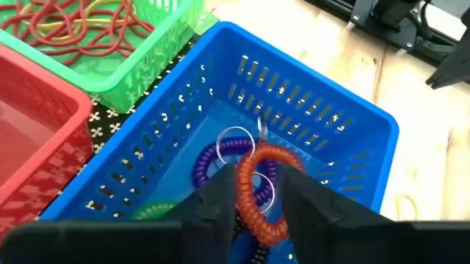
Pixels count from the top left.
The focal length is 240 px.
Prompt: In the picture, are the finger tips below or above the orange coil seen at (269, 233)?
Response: above

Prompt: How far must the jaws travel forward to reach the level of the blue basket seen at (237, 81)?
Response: 5.8 centimeters

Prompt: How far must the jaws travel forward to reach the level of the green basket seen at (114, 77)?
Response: 1.2 centimeters

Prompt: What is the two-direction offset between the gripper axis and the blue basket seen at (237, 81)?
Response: 1.0 centimeters to the left, 3.5 centimeters up

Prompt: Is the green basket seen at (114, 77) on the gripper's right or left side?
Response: left

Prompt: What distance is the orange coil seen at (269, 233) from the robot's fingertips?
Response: 3.5 centimeters

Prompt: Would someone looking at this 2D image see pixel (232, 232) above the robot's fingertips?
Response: no

